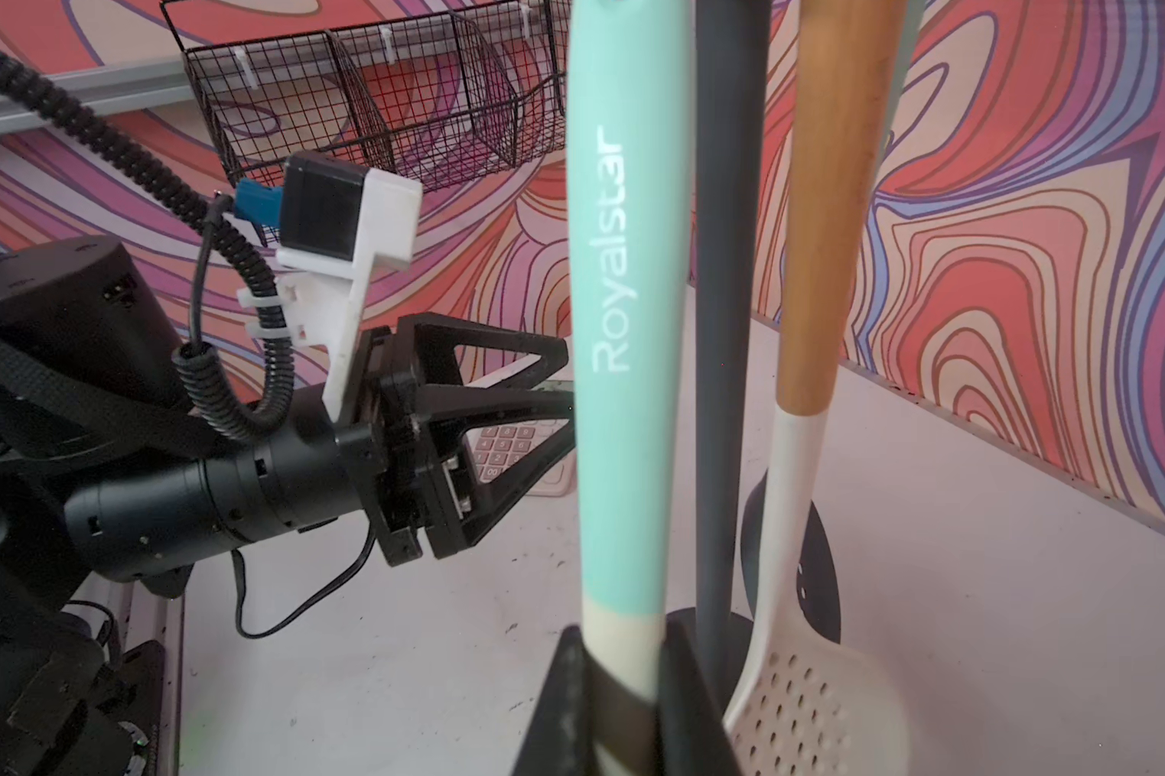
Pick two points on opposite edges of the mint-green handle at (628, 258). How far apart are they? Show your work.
True size ~ 1.5 cm
Edge pixels: (570, 258), (687, 259)
Size in pixels = sqrt((687 - 570)**2 + (259 - 258)**2) = 117 px
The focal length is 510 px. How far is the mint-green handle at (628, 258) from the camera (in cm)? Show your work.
Depth = focal length * true size / size in pixels = 510 * 1.5 / 117 = 6.5 cm
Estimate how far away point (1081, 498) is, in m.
0.47
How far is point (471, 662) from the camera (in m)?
0.40
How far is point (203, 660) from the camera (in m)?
0.42
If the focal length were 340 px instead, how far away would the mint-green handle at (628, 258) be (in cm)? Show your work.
Depth = focal length * true size / size in pixels = 340 * 1.5 / 117 = 4.4 cm
